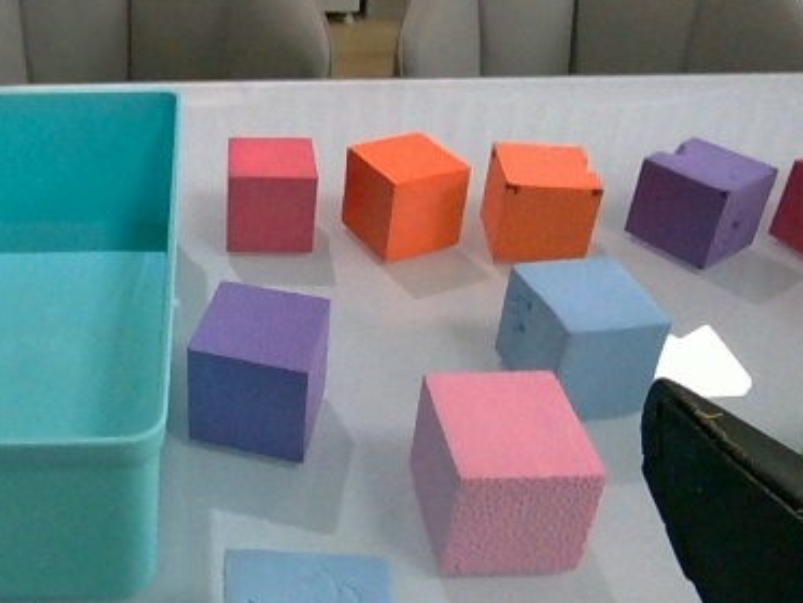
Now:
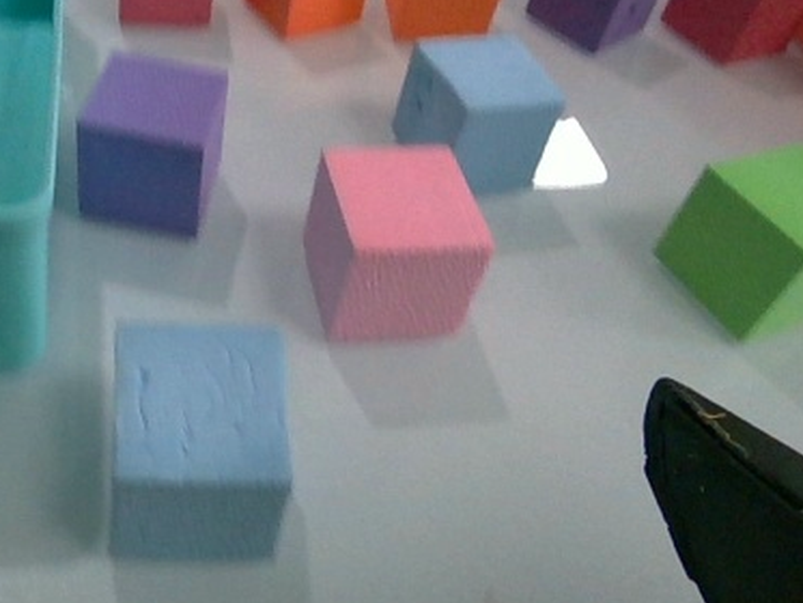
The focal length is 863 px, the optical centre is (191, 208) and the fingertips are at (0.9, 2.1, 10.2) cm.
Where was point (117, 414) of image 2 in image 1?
out of view
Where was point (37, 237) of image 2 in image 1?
[150, 464]
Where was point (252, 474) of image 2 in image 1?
out of view
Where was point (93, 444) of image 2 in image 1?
out of view
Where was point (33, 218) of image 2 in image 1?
[146, 445]
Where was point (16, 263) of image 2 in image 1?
[129, 489]
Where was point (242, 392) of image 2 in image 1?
out of view
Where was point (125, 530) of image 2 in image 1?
out of view
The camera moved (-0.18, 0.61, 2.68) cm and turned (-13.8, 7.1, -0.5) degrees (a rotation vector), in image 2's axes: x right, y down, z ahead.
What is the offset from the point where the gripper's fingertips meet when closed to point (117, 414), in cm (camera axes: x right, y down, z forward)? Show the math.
Same point in image 1: out of view, so can't triangulate
Depth by eye ≈ 27.3 cm
Right of the camera = (x - centre x) * depth / focal length = (117 - 191) * 27.3 / 863 = -2.3 cm
Down from the camera = (y - centre y) * depth / focal length = (414 - 208) * 27.3 / 863 = 6.5 cm
Offset = (right, down, depth) - fingertips = (-2.3, 6.5, 27.3) - (0.9, 2.1, 10.2) = (-3.2, 4.4, 17.1) cm
Between the fingers? no
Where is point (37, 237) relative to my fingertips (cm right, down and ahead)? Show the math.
Same point in image 1: (150, 464)
Lens distortion: small, but there's too little parallax to triangulate reliably
Depth by eye ≈ 29.2 cm
Right of the camera = (x - centre x) * depth / focal length = (37 - 191) * 29.2 / 863 = -5.2 cm
Down from the camera = (y - centre y) * depth / focal length = (237 - 208) * 29.2 / 863 = 1.0 cm
Offset = (right, down, depth) - fingertips = (-5.2, 1.0, 29.2) - (0.9, 2.1, 10.2) = (-6.1, -1.1, 19.0) cm
Between the fingers? no
